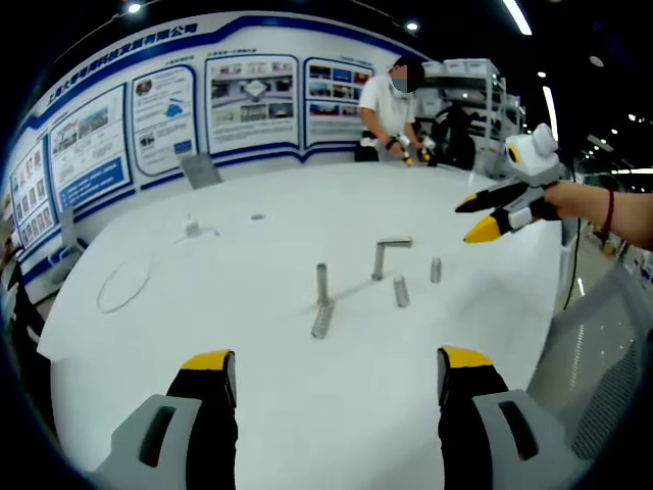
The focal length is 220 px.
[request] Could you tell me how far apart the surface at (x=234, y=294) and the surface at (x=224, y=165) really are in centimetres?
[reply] 203
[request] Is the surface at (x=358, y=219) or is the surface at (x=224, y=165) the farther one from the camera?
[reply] surface at (x=224, y=165)
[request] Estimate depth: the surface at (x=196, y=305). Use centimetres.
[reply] 26
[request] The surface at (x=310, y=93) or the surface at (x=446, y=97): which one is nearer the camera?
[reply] surface at (x=310, y=93)
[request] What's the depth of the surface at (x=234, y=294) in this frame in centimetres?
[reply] 28
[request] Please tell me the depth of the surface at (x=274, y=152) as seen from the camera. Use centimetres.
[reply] 206
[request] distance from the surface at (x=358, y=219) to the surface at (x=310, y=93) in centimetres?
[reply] 217
